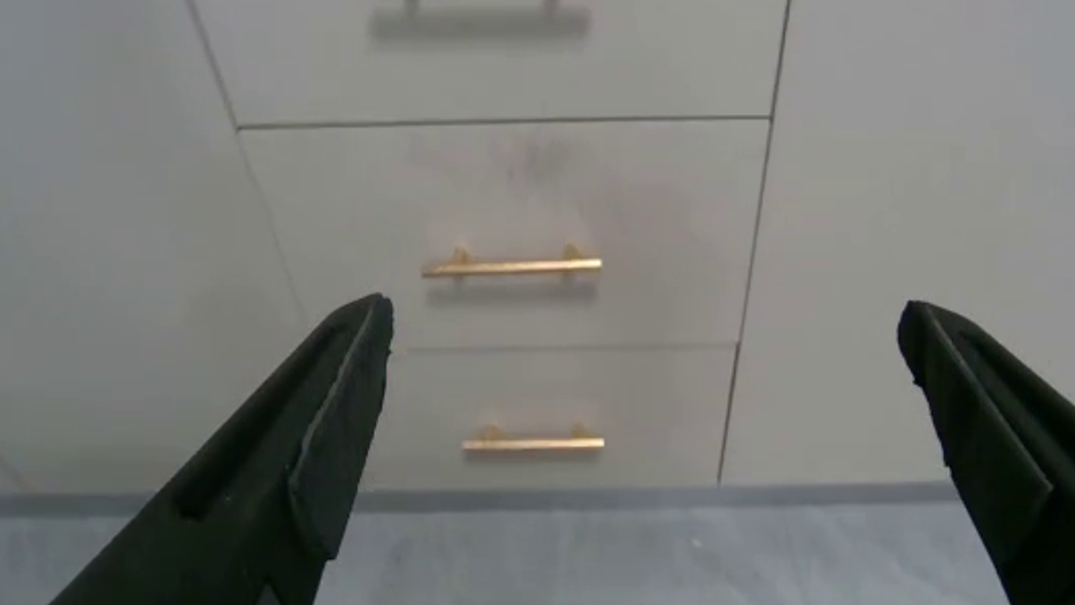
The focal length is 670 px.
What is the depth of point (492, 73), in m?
0.52
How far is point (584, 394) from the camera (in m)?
0.75
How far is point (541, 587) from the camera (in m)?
0.83
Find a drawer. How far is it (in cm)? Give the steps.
Position in the image: (634, 40)
Endpoints: (210, 45), (777, 45)
Apparent size = 777 − 210 = 567 px
Real size ≈ 42.6 cm
Distance from the camera = focal length × real size / apparent size = 670 × 42.6 / 567 = 50.3 cm
